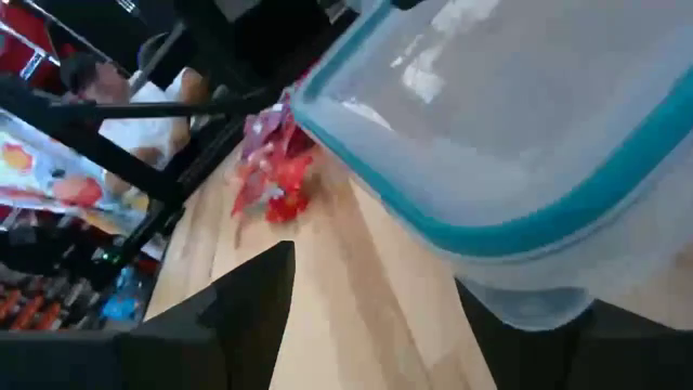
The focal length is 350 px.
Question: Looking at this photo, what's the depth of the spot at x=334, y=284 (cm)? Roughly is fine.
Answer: 23

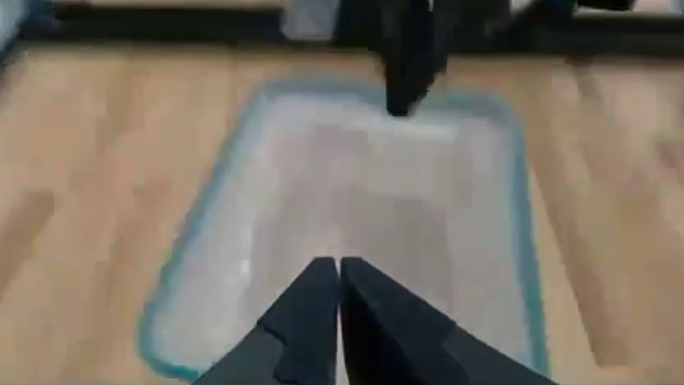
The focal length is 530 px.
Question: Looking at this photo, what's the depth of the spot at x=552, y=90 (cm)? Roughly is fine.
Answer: 46

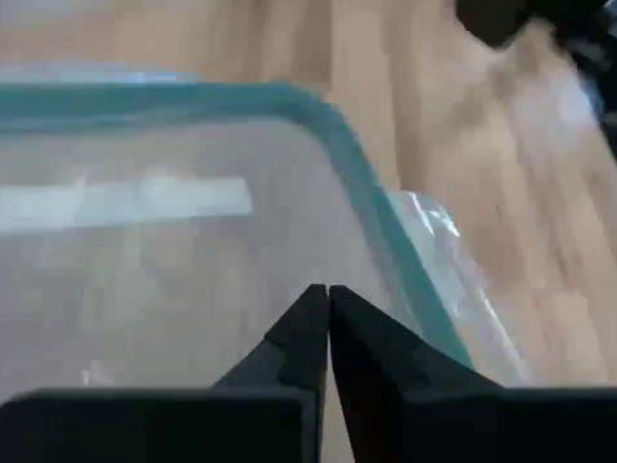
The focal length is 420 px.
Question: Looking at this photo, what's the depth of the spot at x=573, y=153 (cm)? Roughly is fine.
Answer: 36

